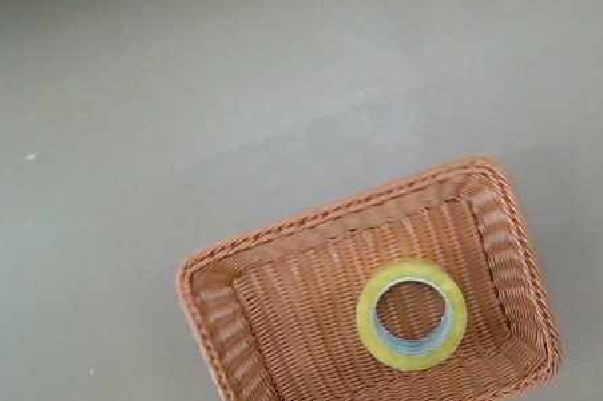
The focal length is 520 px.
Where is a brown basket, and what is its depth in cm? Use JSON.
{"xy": [272, 293], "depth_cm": 56.5}
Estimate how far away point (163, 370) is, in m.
0.579
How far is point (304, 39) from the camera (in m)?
0.529
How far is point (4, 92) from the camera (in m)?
0.537
